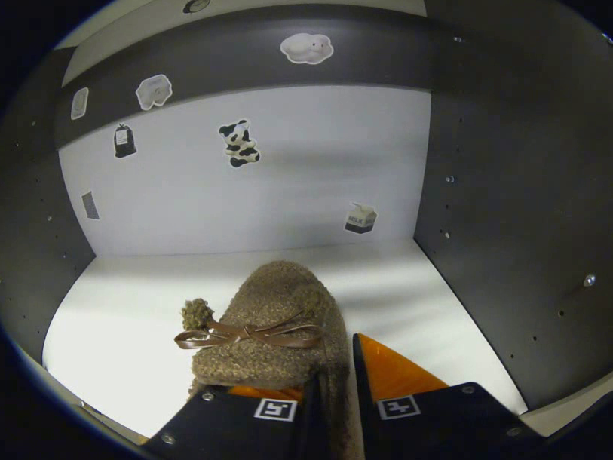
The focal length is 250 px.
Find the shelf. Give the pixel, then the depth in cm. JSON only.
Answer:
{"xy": [135, 308], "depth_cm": 21.8}

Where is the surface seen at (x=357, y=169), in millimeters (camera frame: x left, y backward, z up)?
(-57, -258, 77)

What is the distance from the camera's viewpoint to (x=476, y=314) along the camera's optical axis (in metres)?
0.175

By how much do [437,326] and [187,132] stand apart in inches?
13.11

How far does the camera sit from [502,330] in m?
0.132

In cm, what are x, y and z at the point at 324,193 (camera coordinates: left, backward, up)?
(-2.1, -27.4, 4.8)

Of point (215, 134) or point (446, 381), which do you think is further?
point (215, 134)

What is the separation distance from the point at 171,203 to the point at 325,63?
24.8cm

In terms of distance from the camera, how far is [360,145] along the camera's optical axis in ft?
0.793

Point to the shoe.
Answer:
(271, 323)

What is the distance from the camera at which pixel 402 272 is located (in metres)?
0.262

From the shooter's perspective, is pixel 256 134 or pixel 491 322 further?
pixel 256 134

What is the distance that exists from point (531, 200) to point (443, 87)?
6.23 inches

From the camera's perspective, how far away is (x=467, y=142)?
6.45 inches

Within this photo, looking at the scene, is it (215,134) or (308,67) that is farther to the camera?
(215,134)

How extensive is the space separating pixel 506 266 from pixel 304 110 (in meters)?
0.244

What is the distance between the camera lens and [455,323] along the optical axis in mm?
181

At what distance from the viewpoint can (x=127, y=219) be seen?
26.6cm

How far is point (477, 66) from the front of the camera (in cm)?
11.1
